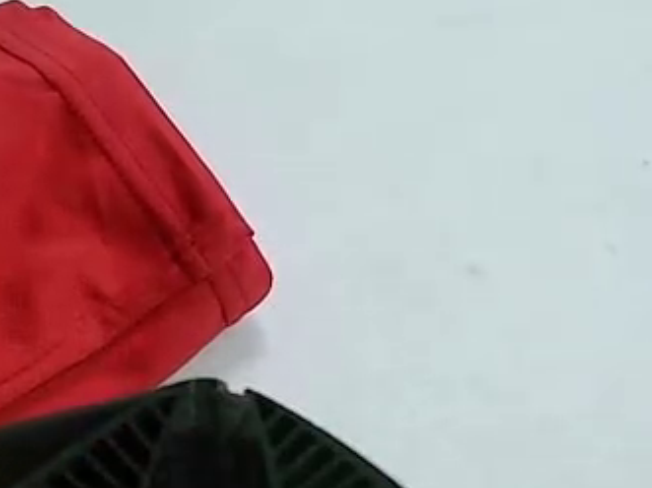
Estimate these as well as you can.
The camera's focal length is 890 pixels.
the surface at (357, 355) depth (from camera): 0.26 metres
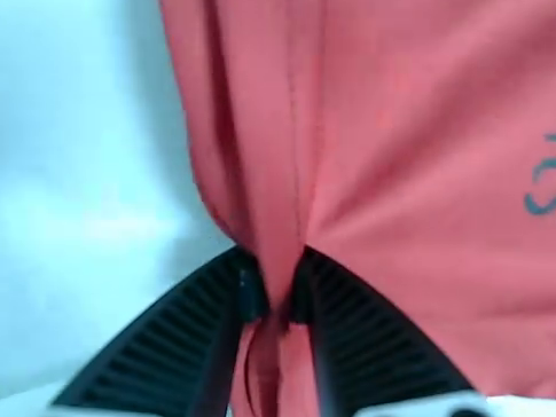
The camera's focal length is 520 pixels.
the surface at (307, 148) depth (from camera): 0.13 metres
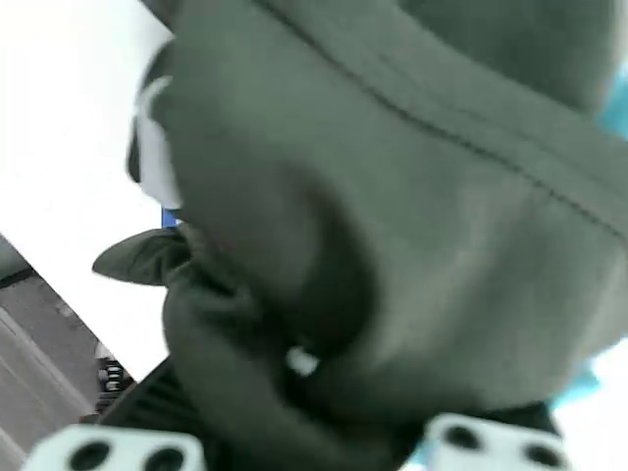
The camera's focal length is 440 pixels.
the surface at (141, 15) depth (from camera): 0.21 metres
